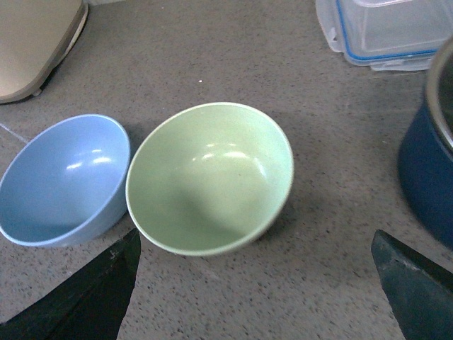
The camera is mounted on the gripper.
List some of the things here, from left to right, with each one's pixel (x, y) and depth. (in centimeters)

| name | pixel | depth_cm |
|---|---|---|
| beige appliance | [36, 36] | 40.5 |
| blue bowl | [66, 186] | 30.1 |
| green bowl | [211, 178] | 27.7 |

